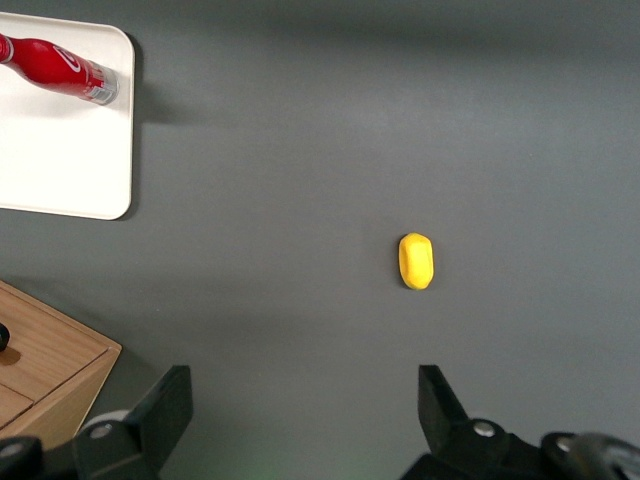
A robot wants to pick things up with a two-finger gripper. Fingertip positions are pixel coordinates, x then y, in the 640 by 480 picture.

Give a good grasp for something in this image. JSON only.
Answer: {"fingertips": [[392, 260], [435, 259]]}

